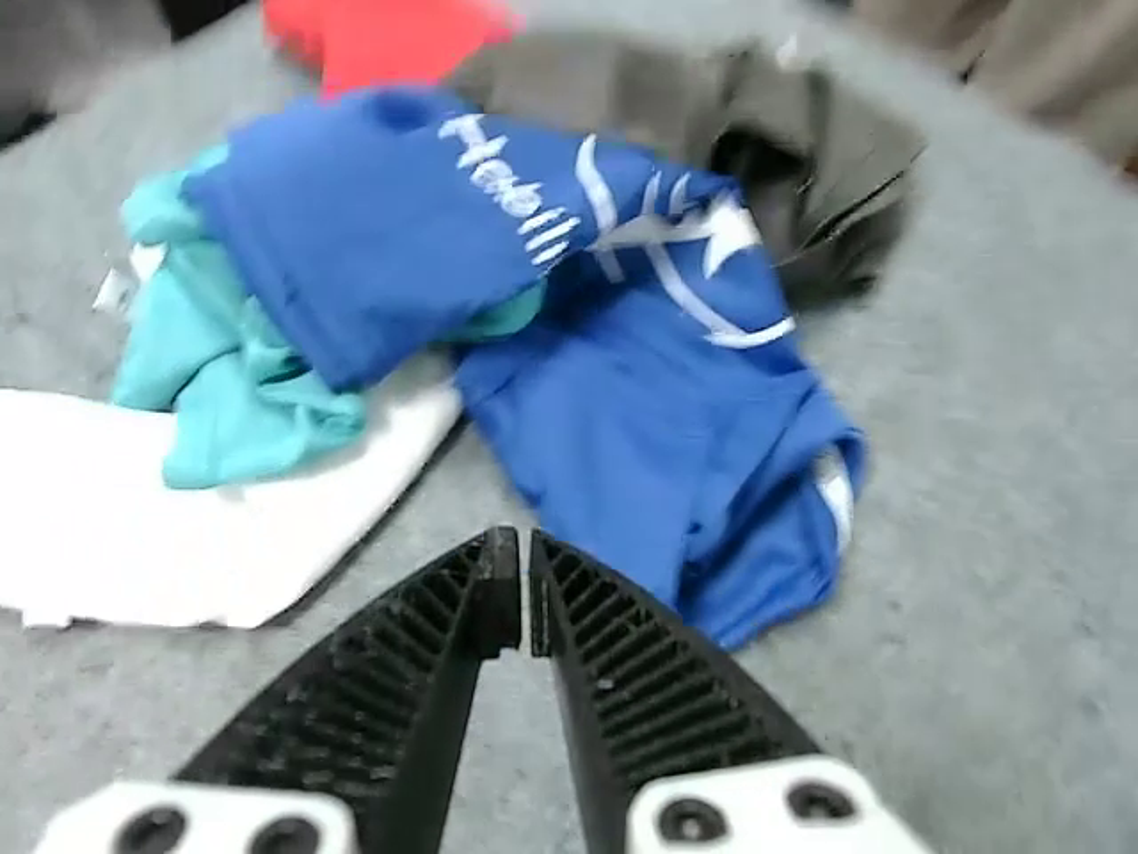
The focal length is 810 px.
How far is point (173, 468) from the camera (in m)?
0.294
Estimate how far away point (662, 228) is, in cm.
32.7
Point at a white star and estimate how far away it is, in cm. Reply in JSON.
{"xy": [729, 232], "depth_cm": 32.5}
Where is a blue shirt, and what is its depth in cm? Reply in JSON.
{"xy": [621, 392], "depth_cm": 31.3}
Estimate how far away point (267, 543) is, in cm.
29.6
